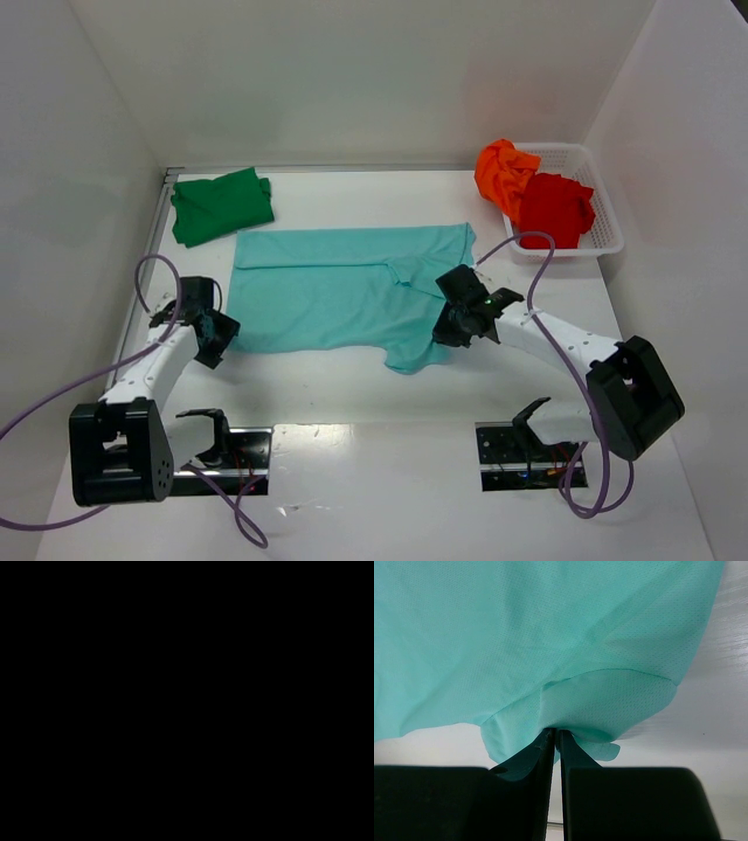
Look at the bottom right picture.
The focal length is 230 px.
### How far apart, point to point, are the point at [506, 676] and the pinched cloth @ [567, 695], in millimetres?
It's about 56 mm.

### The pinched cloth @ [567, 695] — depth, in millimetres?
Depth: 149 mm.

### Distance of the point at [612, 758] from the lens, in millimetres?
Roughly 187 mm from the viewpoint.

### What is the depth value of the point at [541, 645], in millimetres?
About 156 mm.

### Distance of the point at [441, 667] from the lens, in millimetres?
That's 199 mm.

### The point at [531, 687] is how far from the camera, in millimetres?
Around 176 mm.

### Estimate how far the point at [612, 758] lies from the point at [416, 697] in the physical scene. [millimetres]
They're about 203 mm apart.

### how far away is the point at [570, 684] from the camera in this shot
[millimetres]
Its depth is about 155 mm.

